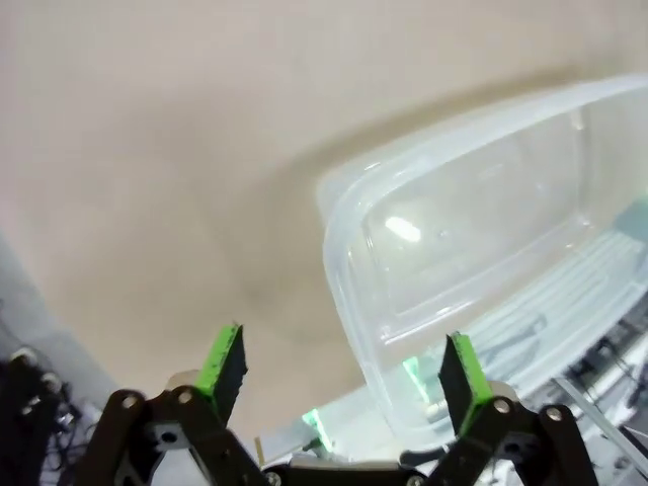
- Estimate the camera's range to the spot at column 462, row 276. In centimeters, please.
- 31 cm
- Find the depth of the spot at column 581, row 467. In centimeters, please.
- 6 cm
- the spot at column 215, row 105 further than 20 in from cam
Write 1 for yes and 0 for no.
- 0
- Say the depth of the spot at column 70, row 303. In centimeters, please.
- 22 cm
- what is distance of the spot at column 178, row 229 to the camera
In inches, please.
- 9 in
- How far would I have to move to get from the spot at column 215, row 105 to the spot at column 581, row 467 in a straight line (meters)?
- 0.24 m
